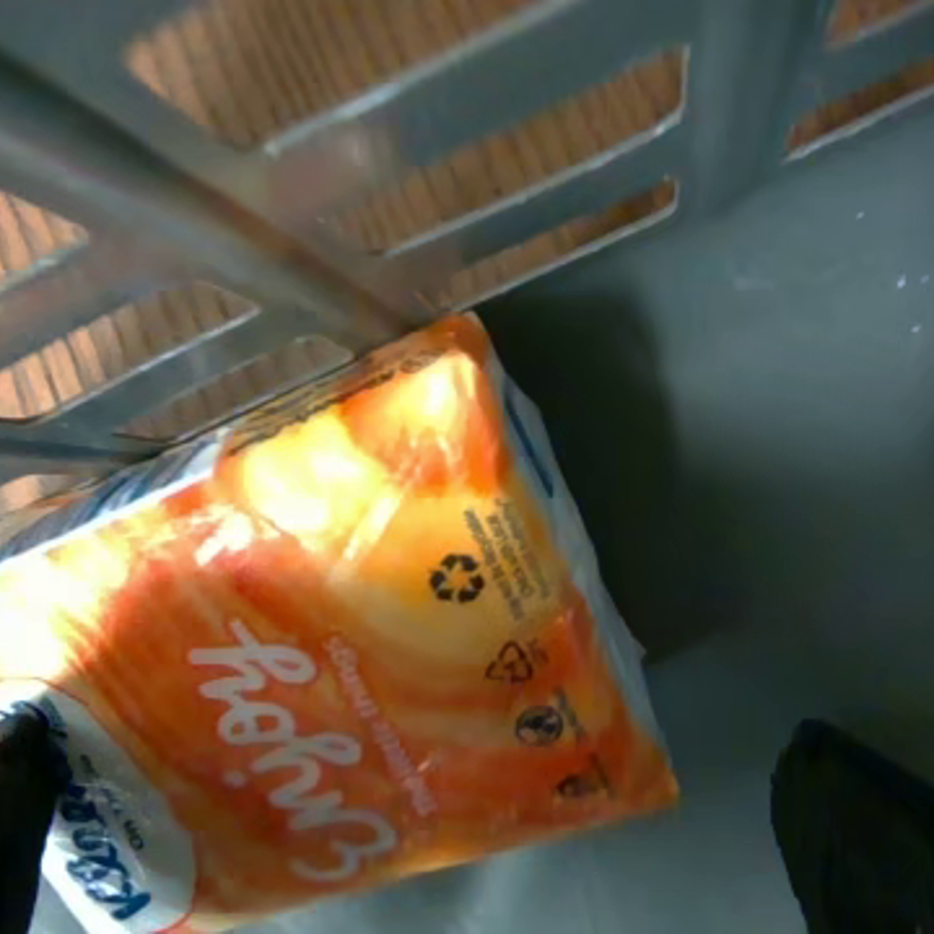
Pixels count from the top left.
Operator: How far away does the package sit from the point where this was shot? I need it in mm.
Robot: 74 mm.
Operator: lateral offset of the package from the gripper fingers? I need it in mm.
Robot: Left 8 mm.
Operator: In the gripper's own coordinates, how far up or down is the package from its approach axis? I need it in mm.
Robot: Up 27 mm.
